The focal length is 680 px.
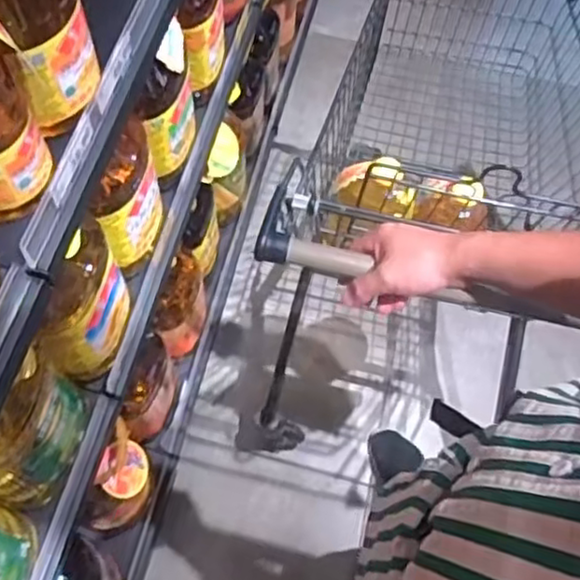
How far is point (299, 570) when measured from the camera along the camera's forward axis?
135.4 cm

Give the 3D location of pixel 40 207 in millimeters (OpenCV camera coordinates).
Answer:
(-222, -74, 587)

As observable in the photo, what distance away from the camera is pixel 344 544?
4.539 feet

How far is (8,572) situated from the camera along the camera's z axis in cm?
79.3

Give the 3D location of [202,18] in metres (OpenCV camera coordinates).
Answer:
(-0.133, -0.411, 0.980)

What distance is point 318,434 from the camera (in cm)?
146.0

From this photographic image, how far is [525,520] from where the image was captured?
36.2cm

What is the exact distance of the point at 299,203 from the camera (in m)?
0.744

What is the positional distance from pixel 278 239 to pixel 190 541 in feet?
2.947

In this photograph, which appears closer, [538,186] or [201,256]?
[538,186]

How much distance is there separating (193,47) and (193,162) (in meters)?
0.206

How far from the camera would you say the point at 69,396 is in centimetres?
86.2

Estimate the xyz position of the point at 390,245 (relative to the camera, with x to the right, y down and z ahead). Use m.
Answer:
(0.094, -0.044, 0.641)

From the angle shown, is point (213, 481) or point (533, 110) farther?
point (213, 481)

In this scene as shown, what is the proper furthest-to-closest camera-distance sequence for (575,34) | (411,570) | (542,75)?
(542,75) → (575,34) → (411,570)

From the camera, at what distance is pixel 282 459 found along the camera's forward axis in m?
1.439

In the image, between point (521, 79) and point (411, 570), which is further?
point (521, 79)

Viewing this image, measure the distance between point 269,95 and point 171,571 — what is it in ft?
3.295

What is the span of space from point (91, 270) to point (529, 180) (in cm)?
77.4

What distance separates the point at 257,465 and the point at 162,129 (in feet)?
2.540

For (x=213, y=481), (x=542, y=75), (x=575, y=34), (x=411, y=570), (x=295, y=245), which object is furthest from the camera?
(x=213, y=481)

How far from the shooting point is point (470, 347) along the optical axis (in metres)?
1.581

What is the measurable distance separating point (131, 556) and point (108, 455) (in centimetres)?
33.2
